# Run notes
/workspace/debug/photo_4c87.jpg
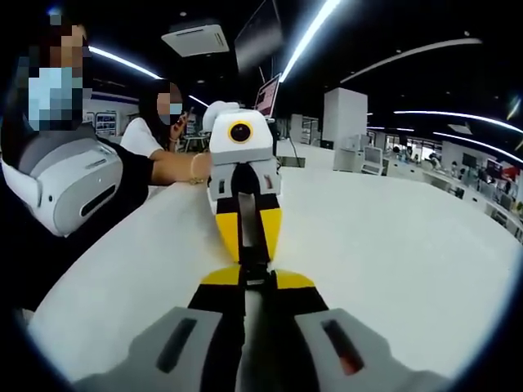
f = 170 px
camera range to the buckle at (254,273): 12.1 centimeters.
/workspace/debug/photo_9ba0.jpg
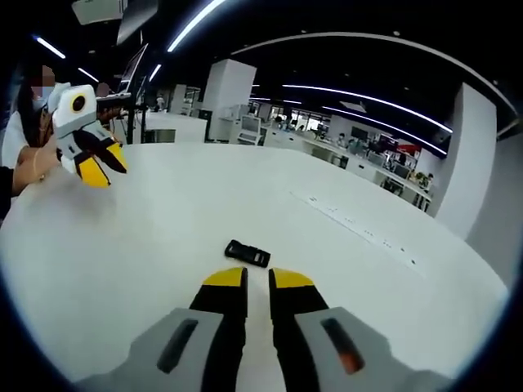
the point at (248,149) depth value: 65.4 centimeters.
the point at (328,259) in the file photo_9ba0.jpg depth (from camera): 17.8 centimeters.
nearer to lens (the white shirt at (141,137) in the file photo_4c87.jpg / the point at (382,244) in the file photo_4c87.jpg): The point at (382,244) in the file photo_4c87.jpg.
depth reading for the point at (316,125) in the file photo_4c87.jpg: 545.0 centimeters.
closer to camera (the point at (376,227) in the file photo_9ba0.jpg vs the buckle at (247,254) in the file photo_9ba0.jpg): The buckle at (247,254) in the file photo_9ba0.jpg.
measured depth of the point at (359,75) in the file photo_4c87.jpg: 306.8 centimeters.
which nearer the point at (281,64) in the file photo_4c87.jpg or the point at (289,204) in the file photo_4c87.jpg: The point at (289,204) in the file photo_4c87.jpg.
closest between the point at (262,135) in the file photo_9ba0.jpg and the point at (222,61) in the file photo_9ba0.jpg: The point at (262,135) in the file photo_9ba0.jpg.
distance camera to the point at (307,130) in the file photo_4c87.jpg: 554.4 centimeters.
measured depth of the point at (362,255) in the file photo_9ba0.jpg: 19.0 centimeters.
